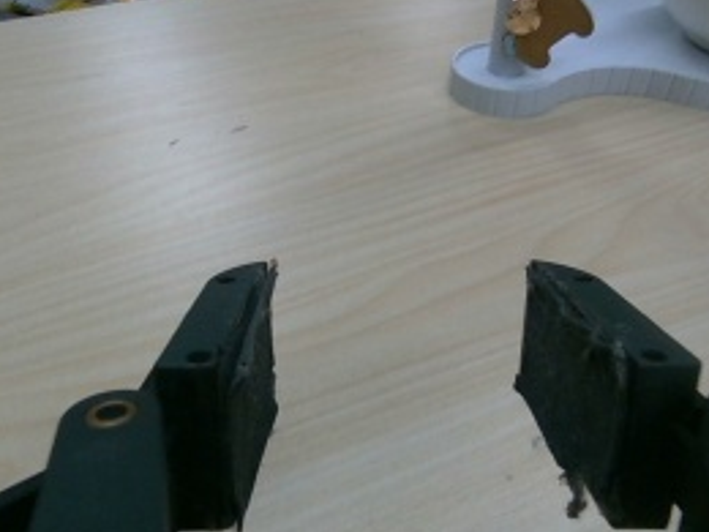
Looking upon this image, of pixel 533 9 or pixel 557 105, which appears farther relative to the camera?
pixel 557 105

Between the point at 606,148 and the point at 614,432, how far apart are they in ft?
0.782

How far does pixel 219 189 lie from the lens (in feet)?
0.859

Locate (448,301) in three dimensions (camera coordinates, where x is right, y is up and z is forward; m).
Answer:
(0.034, -0.013, 0.215)

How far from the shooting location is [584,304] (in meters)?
0.088

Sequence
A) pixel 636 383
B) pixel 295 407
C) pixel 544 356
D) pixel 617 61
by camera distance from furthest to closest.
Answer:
pixel 617 61 → pixel 295 407 → pixel 544 356 → pixel 636 383

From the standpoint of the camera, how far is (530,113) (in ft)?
0.985

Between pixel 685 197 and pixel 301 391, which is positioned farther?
pixel 685 197

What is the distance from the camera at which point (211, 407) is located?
0.234 feet

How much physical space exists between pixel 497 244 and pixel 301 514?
0.129 metres

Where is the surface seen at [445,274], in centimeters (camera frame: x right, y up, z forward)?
(3.4, -0.3, 22.4)

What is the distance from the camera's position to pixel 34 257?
23.2 cm

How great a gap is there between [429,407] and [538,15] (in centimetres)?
20.0

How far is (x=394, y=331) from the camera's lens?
20.5cm

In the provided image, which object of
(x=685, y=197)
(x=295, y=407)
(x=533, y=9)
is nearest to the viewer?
(x=295, y=407)

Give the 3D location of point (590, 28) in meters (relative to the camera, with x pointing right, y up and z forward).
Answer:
(0.114, 0.115, 0.286)

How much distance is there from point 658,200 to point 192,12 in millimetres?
314

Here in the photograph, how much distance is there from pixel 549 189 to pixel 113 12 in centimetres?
31.8

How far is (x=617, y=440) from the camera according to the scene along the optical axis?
0.075 metres

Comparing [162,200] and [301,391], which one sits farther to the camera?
[162,200]

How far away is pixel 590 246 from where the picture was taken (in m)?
0.234

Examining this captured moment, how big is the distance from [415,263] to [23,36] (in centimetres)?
31.2

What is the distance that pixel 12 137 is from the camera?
0.292 metres
